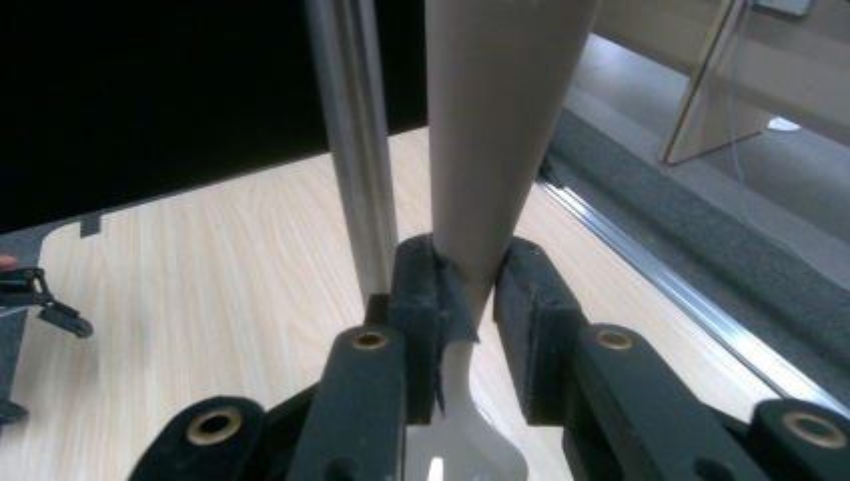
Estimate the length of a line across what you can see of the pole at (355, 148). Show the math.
True size ≈ 1.7 cm
Opposite edges: (331, 152), (386, 143)
Apparent size = √((386 - 331)² + (152 - 143)²) = 56 px
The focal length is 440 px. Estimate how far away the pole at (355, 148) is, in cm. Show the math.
Distance = focal length × true size / apparent size = 440 × 1.7 / 56 = 13.4 cm
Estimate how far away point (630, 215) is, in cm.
150.0
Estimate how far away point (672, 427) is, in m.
0.052
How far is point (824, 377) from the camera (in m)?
1.073
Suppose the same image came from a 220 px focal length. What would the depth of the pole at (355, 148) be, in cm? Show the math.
Distance = focal length × true size / apparent size = 220 × 1.7 / 56 = 6.7 cm
